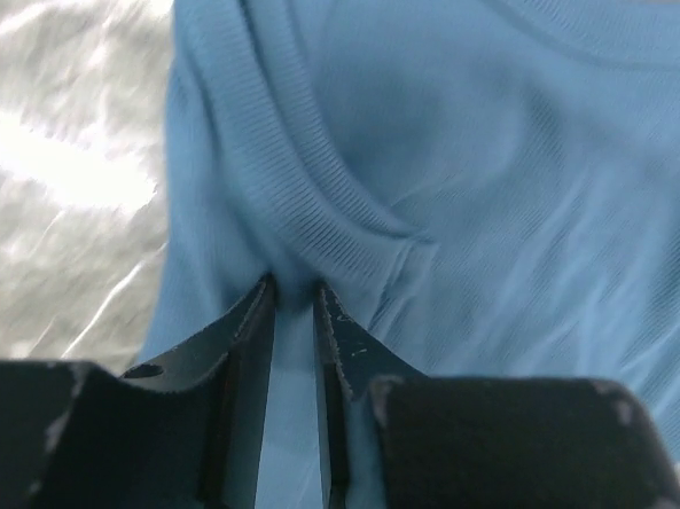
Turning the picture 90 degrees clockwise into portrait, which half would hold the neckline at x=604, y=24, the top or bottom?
bottom

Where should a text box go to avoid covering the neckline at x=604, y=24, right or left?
left

